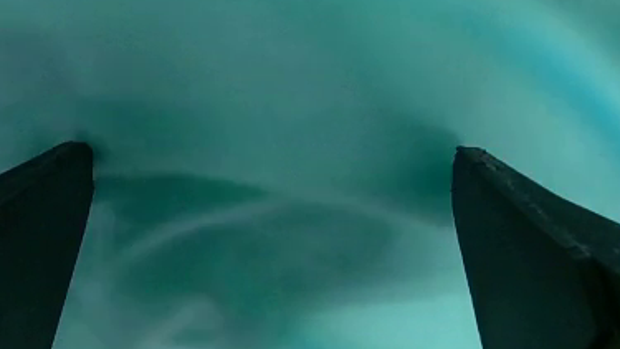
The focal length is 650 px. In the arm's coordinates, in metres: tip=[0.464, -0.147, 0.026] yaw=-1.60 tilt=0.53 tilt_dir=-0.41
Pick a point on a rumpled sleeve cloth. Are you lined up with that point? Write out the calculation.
Rumpled sleeve cloth: pixel (321, 47)
Where the gripper would land: (263, 146)
Offset right in the picture: about 0.014 m
Offset up in the picture: about 0.024 m
Picture right, in the arm's axes = (cos(yaw), sin(yaw)) = (cos(-1.60), sin(-1.60)) = (-0.029, -1.000)
Picture up, in the arm's axes = (-sin(yaw), cos(yaw)) = (1.000, -0.029)
Move = offset right * picture right + offset up * picture up = 0.014 * (-0.029, -1.000) + 0.024 * (1.000, -0.029) = (0.024, -0.015) m
Goal = tip + move = (0.464, -0.147) + (0.024, -0.015) = (0.488, -0.162) m
Length of the move = sqrt(0.024^2 + (-0.015)^2) = 0.028 m
Lined up (within 0.02 m)? 0.028 >= 0.02, so no
